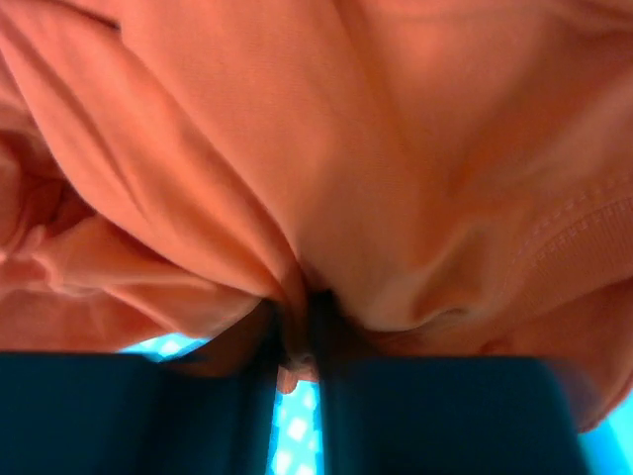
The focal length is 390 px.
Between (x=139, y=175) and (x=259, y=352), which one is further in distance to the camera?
(x=139, y=175)

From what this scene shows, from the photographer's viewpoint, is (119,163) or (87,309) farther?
(87,309)

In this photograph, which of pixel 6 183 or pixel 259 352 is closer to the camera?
pixel 259 352

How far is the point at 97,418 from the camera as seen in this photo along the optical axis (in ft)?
0.099

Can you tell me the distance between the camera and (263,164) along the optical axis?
0.318 feet

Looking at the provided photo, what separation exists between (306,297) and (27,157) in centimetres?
9.5

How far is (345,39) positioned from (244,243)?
0.058m

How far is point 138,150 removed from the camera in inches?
4.14

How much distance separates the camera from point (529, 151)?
0.297 feet

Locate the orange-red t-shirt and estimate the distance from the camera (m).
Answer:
[326,148], 0.093 m

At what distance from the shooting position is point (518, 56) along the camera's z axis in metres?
0.085

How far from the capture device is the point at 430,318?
110 millimetres

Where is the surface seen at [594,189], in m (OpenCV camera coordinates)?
(0.068, -0.013, 0.094)

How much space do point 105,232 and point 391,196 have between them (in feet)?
0.287

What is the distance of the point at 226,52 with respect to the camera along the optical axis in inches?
3.48

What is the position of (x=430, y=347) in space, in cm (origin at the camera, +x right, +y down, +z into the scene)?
(3.5, 3.2, 11.8)

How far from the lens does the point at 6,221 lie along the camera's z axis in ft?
0.383

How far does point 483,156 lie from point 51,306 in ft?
0.478
